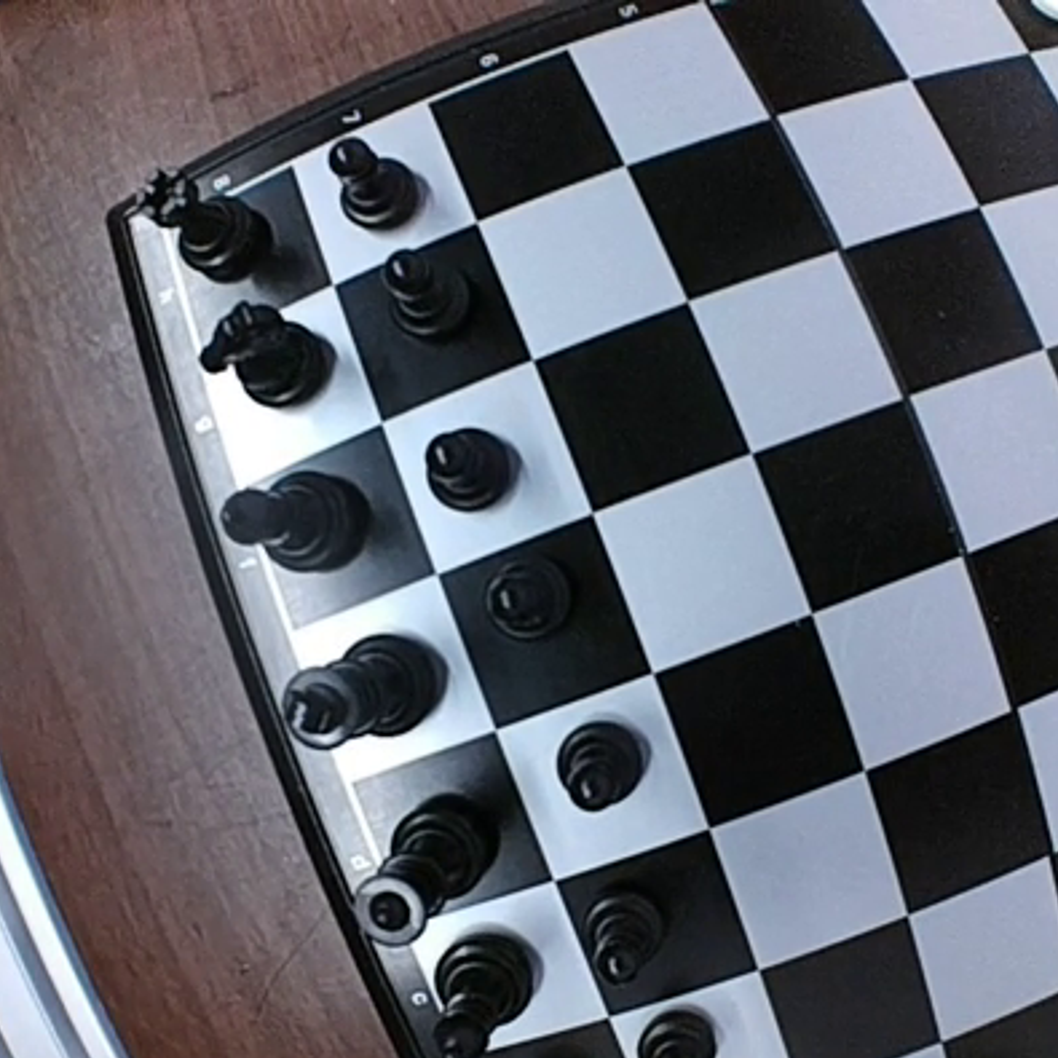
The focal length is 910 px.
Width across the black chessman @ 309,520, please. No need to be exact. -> ~18 mm
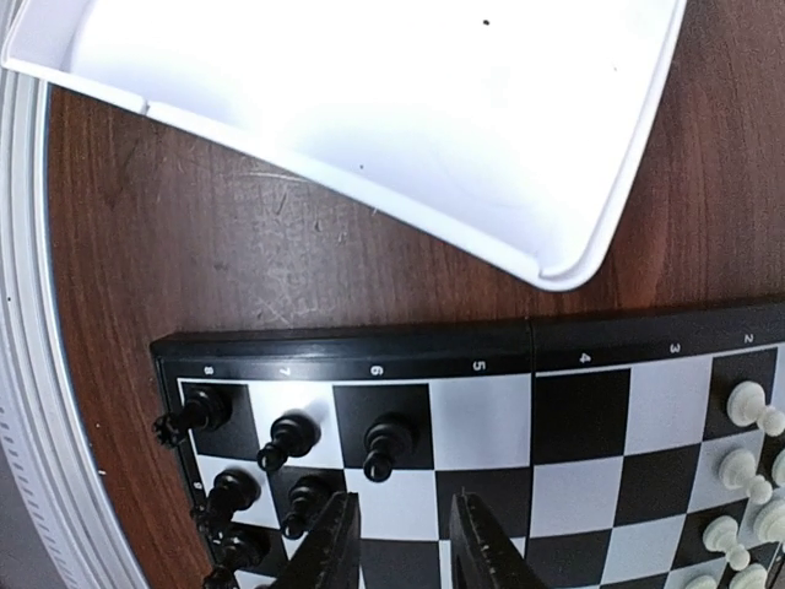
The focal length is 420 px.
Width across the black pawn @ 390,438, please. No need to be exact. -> ~13 mm
